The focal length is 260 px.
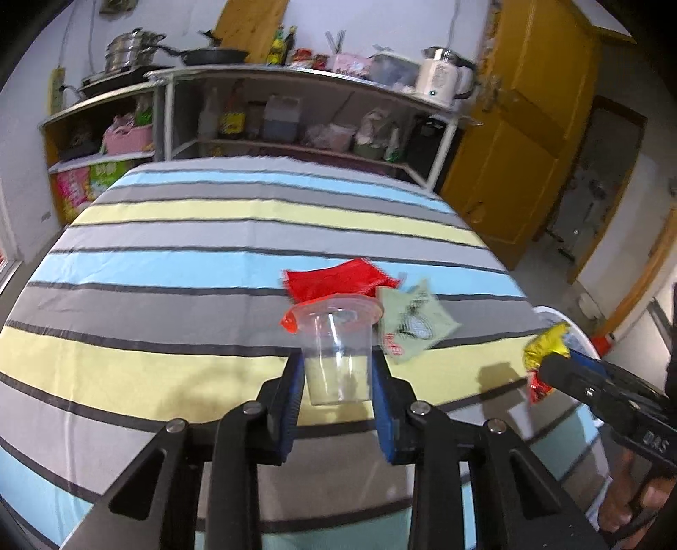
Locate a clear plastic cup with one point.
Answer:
[337,351]

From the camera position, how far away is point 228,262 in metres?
0.202

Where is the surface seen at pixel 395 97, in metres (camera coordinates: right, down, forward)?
(0.215, -0.679, 0.714)

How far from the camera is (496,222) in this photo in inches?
44.97

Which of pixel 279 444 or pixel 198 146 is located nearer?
pixel 279 444

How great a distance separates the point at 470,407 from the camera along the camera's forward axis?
15.0cm

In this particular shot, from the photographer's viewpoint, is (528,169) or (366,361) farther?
(528,169)

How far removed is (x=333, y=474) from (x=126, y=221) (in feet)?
0.999

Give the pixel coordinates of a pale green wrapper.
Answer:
(413, 324)

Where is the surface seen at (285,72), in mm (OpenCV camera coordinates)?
(-155, -685, 596)

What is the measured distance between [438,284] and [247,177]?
0.288 m

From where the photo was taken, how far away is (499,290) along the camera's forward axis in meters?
0.267

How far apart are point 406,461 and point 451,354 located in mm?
138

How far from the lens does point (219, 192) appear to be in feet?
0.936

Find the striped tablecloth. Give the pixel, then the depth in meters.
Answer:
(212, 254), 0.205 meters

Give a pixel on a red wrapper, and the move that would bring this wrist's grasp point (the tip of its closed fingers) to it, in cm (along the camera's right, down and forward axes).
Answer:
(339,281), offset (0.4, -4.2, 8.2)

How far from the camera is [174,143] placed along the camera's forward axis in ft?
2.357

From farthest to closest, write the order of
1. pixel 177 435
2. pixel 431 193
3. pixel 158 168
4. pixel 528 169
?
1. pixel 528 169
2. pixel 431 193
3. pixel 158 168
4. pixel 177 435

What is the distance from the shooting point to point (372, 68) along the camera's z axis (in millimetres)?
734

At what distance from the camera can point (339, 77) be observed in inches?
23.26

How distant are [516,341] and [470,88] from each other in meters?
0.918
